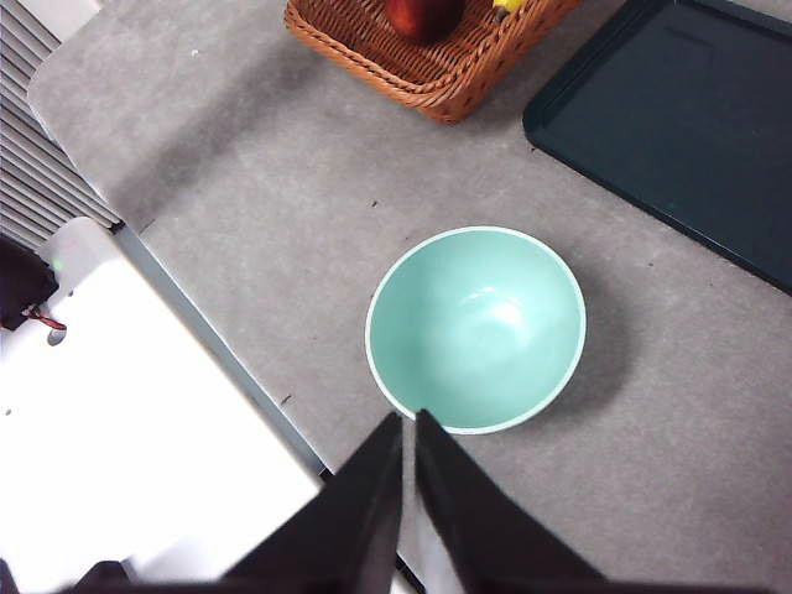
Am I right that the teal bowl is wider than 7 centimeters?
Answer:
yep
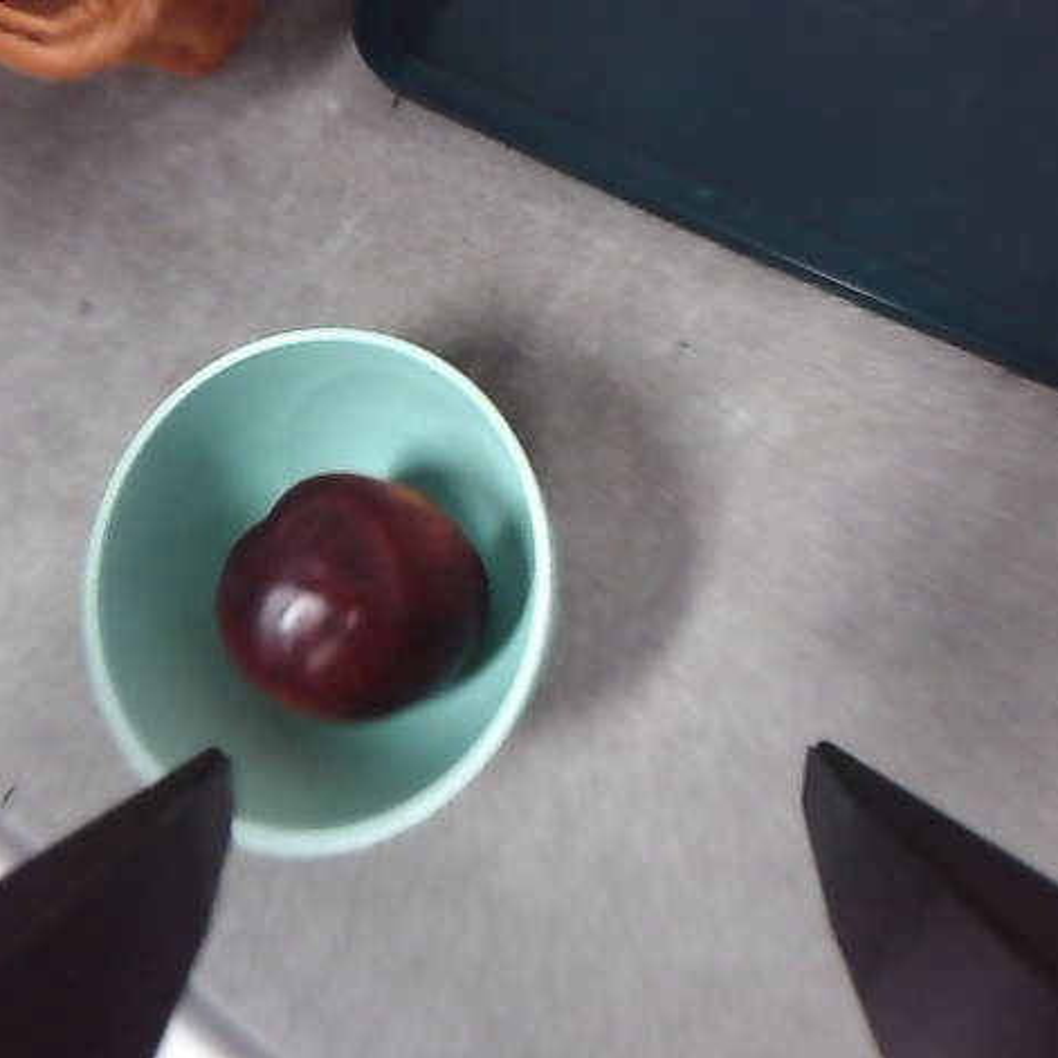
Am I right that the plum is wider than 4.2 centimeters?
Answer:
yep
